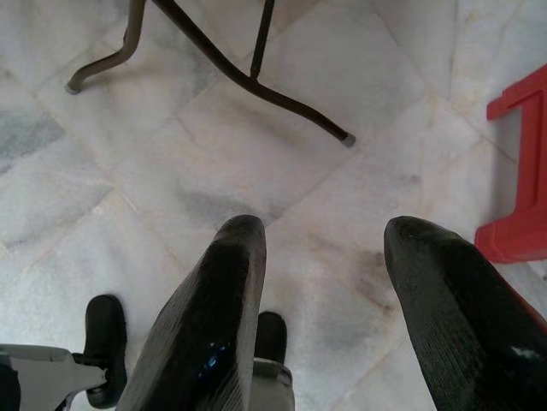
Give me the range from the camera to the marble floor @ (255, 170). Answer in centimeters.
Close to 72.0 centimeters.
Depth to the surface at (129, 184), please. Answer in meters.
Close to 0.726 meters.
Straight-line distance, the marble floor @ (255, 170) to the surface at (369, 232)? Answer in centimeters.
~26.2 centimeters
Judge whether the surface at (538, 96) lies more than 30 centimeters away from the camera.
Yep.
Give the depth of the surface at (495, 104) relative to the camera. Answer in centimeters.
The surface at (495, 104) sits about 70.6 centimeters away.
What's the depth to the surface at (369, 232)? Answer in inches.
It's about 26.8 inches away.
